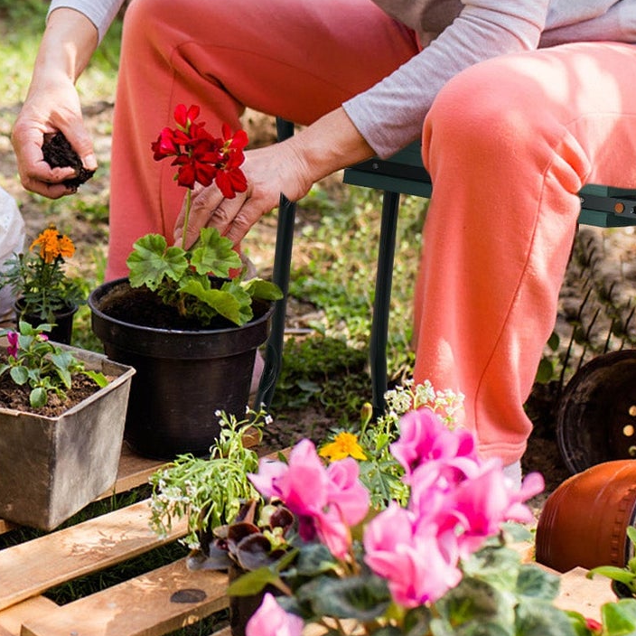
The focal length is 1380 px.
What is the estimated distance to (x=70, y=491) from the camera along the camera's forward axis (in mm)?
1929

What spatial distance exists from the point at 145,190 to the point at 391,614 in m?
1.26

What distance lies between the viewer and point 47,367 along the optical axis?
1970 millimetres

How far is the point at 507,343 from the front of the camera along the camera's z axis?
1945mm

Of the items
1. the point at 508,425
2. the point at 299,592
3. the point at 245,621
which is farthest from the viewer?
the point at 508,425

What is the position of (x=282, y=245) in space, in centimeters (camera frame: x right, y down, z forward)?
(-7, -14, 262)

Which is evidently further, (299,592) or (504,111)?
(504,111)

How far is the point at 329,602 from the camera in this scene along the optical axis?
131 cm

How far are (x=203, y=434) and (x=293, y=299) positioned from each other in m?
1.09

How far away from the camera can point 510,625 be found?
1332 millimetres

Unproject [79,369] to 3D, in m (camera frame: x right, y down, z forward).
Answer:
(-0.34, 0.07, 1.98)

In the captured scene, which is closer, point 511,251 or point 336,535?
point 336,535

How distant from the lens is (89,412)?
1.90 meters

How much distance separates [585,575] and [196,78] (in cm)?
111

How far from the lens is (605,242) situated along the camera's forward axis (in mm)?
3508

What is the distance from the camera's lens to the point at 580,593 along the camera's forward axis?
176cm

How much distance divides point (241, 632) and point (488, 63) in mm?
858

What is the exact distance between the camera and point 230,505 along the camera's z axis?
1.83 m

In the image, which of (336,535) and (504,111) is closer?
(336,535)

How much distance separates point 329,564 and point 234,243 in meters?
0.92

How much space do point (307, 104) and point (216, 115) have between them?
0.17 metres

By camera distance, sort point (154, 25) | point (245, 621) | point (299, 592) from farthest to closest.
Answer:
point (154, 25) > point (245, 621) > point (299, 592)

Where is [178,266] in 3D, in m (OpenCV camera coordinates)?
(-0.21, -0.08, 2.08)
